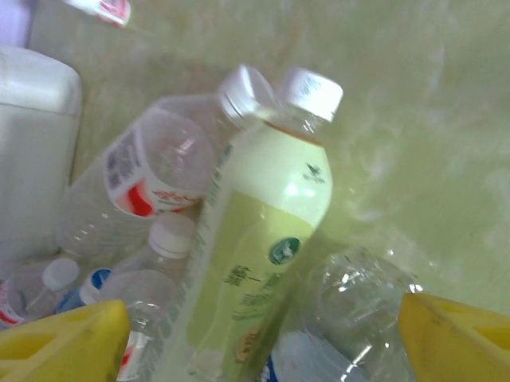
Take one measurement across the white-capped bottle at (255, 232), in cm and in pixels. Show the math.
Physical size ≈ 5.3 cm
Edges: (201, 215), (300, 247)
Size in the image = √((300 − 201)² + (247 − 215)²) = 104 px
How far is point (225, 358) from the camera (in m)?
0.172
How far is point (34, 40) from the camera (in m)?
0.437
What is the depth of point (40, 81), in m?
0.322
